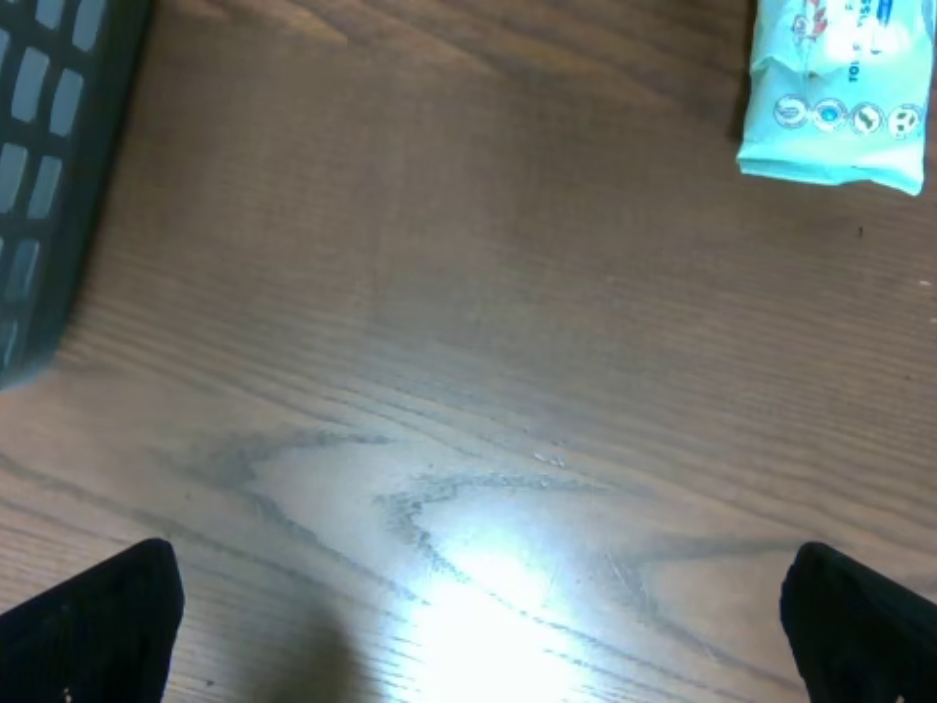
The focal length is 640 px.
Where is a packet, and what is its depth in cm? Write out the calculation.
Pixel: (844, 55)
Endpoints: (753, 81), (926, 98)
Span in the image = √((926 − 753)² + (98 − 81)²) = 174 px
Real span ≈ 6.7 cm
Distance = focal length × real span ÷ span in the image = 640 × 6.7 ÷ 174 = 24.6 cm
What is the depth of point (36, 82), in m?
0.240
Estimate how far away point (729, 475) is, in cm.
30.5
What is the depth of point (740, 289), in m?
0.301
